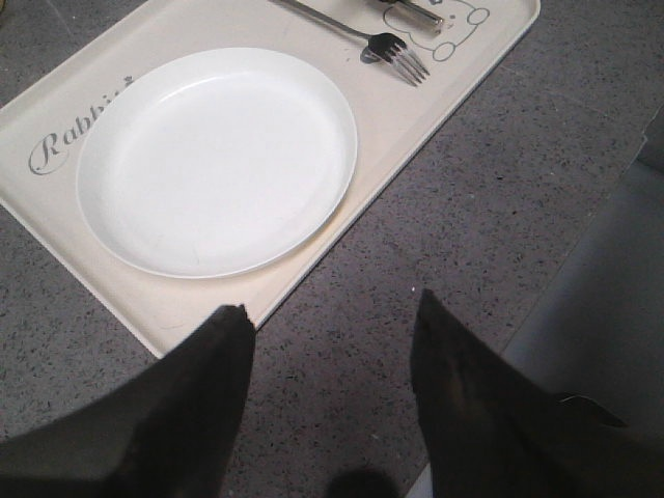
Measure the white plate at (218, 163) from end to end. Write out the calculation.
Physical size ≈ 18.3 cm
Opposite edges: (81, 208), (353, 118)
Apparent size = sqrt((353 - 81)^2 + (208 - 118)^2) = 287 px
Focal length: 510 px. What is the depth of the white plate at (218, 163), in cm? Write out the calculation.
Depth = focal length * physical size / apparent size = 510 * 18.3 / 287 = 32.5 cm
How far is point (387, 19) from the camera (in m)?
0.407
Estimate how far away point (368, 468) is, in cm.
25.3
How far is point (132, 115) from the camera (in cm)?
36.6
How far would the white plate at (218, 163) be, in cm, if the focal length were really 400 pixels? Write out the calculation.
Depth = focal length * physical size / apparent size = 400 * 18.3 / 287 = 25.5 cm
